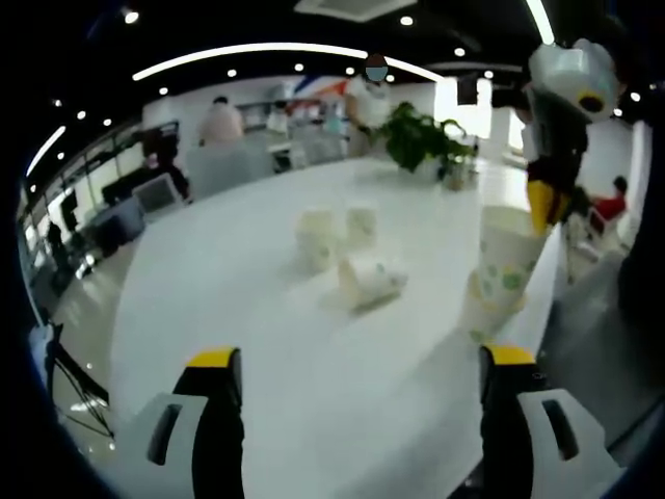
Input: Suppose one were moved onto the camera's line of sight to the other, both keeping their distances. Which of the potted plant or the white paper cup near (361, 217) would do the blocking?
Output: the white paper cup
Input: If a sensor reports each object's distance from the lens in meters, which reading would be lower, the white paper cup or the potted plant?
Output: the white paper cup
